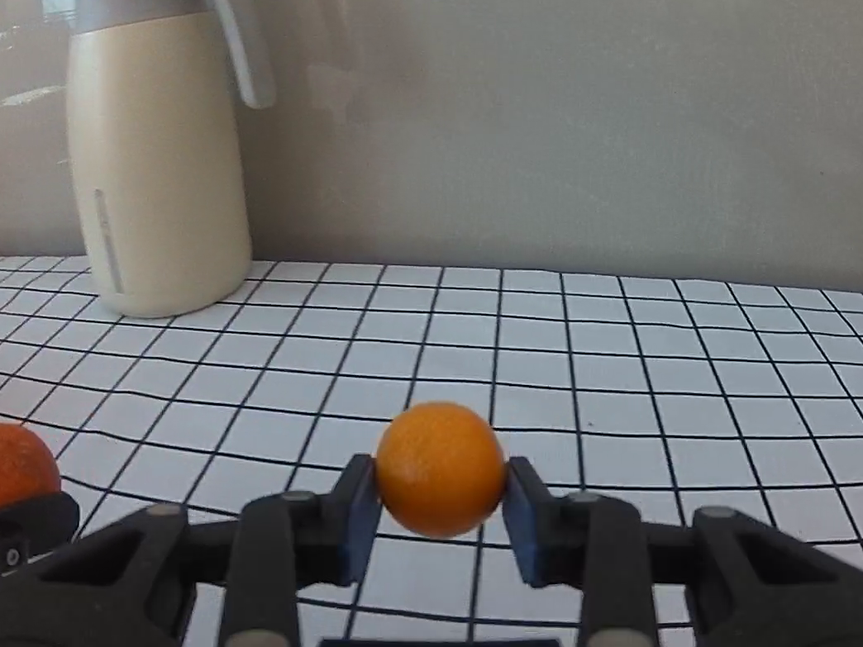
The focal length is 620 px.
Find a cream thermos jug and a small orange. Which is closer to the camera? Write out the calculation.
Cream thermos jug: pixel (159, 37), depth ≈ 34.7 cm
Small orange: pixel (440, 470), depth ≈ 13.3 cm
Compare the depths: 13.3 < 34.7
Closer to the camera: small orange
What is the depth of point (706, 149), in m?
0.45
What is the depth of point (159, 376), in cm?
36.5
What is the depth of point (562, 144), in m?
0.47
